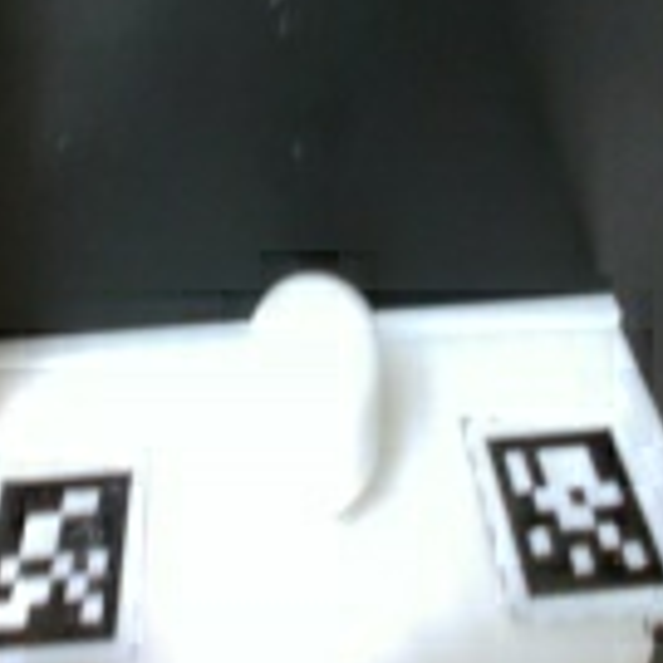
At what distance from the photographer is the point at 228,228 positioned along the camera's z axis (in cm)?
13.0

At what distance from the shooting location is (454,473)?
0.121 meters

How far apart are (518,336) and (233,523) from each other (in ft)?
0.180

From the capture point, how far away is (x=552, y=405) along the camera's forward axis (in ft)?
0.425

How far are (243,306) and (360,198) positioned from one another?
23mm

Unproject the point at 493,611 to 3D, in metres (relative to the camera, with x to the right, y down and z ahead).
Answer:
(0.022, 0.021, 0.109)

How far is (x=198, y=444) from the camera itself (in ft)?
0.400

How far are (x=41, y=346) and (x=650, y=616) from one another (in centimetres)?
9.8

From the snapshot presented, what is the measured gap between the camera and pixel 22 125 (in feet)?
0.394

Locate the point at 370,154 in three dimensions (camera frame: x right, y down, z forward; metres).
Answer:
(0.007, -0.017, 0.130)

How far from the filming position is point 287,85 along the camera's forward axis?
12.4 centimetres

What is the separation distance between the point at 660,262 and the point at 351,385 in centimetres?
6.8

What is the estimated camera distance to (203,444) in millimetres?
122

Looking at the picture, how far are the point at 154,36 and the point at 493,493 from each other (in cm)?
6.5

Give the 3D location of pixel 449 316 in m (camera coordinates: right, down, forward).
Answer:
(0.021, -0.002, 0.140)

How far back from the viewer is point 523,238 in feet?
0.453

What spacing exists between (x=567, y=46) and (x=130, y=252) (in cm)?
7.4

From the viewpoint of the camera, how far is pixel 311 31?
12.2 centimetres

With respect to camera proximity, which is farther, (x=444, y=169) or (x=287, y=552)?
(x=444, y=169)

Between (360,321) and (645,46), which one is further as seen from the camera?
(645,46)
